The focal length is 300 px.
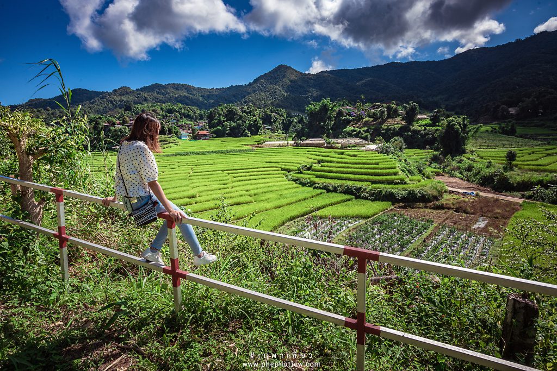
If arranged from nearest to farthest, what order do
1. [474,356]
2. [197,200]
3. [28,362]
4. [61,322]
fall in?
1. [474,356]
2. [28,362]
3. [61,322]
4. [197,200]

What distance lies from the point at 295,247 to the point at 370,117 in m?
52.3

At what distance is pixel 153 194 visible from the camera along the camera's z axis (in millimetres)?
1955

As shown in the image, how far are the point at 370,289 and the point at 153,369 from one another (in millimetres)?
1578

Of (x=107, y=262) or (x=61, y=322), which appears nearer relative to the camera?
(x=61, y=322)

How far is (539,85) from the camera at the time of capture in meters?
22.5

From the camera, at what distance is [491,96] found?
86.9 feet

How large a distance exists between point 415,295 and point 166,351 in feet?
6.36

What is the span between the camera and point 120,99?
4991 centimetres

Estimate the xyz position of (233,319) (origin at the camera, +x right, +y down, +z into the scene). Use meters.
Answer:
(-0.29, 0.86, 1.91)

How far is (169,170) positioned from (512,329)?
85.2ft

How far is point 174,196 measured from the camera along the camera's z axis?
17719 mm

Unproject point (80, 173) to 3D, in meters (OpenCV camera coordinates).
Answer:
(-2.48, -0.16, 3.73)

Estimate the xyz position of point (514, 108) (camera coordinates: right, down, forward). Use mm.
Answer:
(17844, -5804, 22531)

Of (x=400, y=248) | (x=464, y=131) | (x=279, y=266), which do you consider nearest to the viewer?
(x=279, y=266)

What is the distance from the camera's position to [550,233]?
13.7 ft

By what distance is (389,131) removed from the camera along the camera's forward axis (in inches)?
1615

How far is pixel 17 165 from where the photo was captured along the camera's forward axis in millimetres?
3549

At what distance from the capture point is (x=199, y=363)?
1550 millimetres

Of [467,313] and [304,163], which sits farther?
[304,163]

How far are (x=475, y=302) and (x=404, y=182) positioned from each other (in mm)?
20748

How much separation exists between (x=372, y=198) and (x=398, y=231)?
5.25 metres

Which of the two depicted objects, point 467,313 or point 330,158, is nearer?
point 467,313
